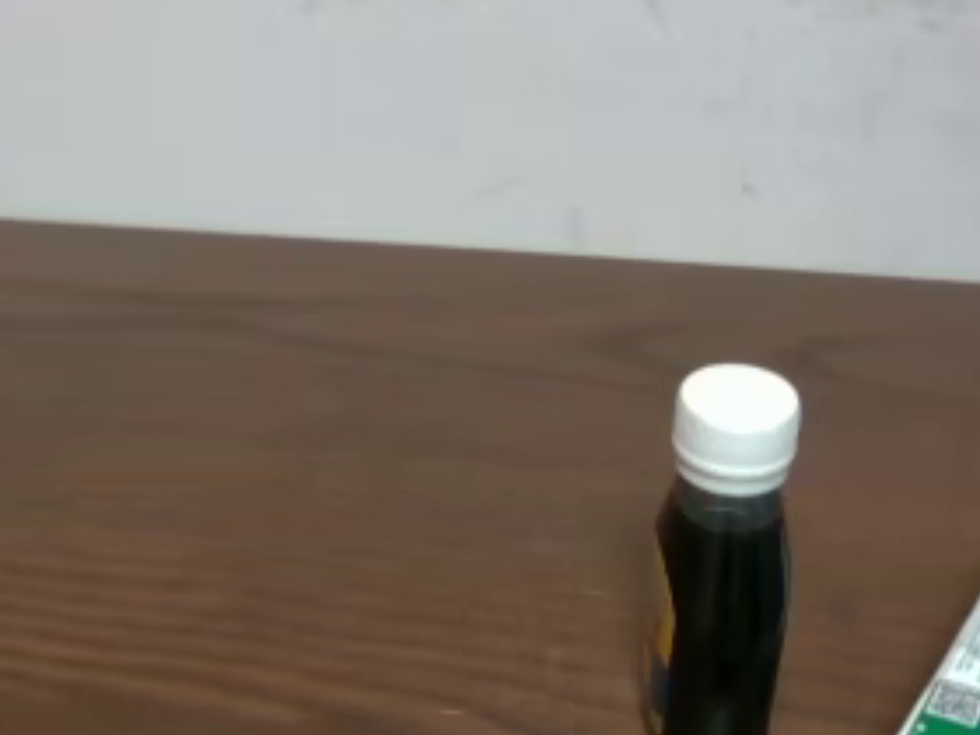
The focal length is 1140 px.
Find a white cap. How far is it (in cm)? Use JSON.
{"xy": [733, 404], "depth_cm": 26.7}
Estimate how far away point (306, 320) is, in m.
0.548
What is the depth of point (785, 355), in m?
0.529
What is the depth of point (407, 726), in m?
0.329
